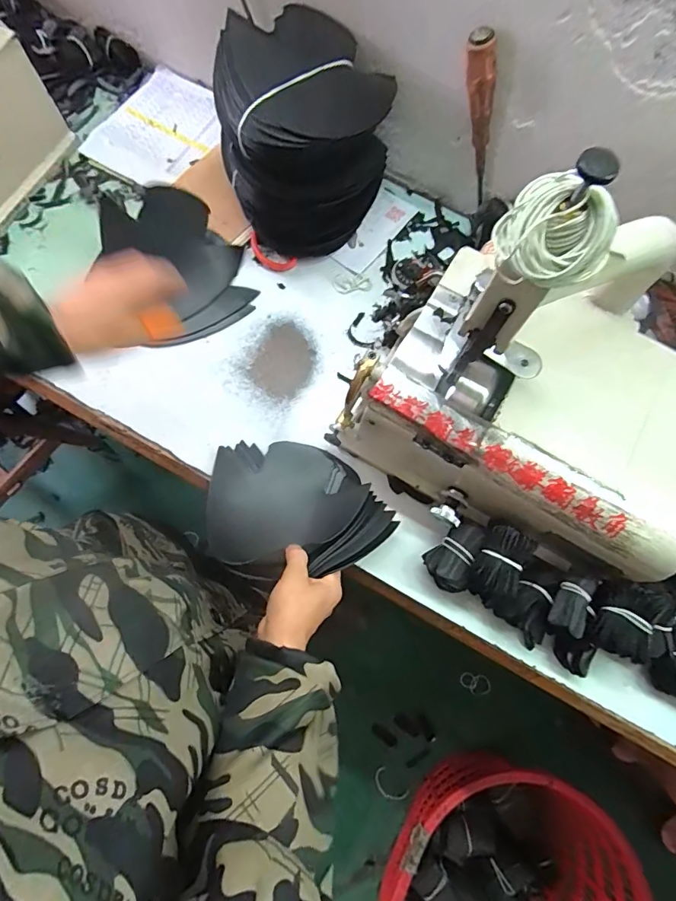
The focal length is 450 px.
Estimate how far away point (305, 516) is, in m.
0.48
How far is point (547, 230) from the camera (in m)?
0.26
